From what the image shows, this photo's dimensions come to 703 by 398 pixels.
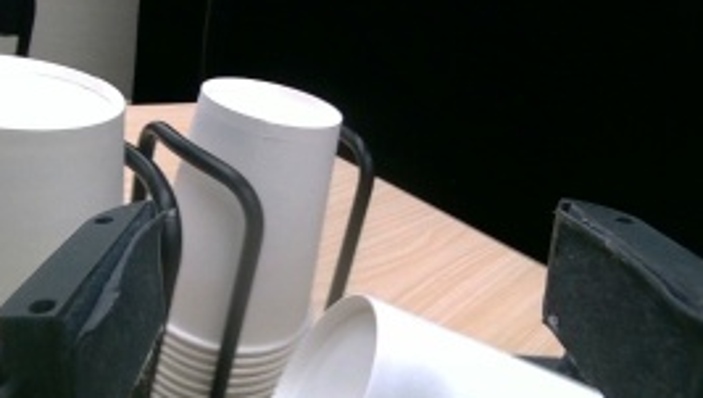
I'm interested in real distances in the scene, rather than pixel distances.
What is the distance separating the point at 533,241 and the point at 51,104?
1.10m

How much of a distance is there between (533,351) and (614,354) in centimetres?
31.3

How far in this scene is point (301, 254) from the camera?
22.0 centimetres

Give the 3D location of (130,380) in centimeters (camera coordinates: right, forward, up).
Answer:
(-3.2, 8.0, -2.6)

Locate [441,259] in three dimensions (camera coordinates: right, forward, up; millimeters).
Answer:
(70, 470, -49)

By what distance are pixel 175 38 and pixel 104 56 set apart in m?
0.31

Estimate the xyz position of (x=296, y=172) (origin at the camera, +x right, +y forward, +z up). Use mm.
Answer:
(-20, 201, 9)

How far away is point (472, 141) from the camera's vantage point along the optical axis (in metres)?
1.19

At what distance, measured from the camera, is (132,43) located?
1691mm

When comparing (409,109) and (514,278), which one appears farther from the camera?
(409,109)

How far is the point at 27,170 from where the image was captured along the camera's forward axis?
115mm

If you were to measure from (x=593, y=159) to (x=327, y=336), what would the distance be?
101.8cm

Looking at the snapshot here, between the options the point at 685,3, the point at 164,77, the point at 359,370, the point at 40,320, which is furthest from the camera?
the point at 164,77

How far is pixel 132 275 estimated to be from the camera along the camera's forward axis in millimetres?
80

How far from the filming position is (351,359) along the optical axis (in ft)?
0.44

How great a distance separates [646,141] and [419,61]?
457 mm

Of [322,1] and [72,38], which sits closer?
[322,1]

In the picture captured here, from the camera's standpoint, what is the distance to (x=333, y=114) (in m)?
0.22

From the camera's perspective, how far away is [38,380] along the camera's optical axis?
61 millimetres

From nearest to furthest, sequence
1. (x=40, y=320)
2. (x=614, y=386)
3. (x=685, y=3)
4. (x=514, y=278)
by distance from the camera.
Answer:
(x=40, y=320) < (x=614, y=386) < (x=514, y=278) < (x=685, y=3)

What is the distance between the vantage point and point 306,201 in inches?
8.27

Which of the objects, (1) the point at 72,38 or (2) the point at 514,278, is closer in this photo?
(2) the point at 514,278

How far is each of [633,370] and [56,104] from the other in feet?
0.43
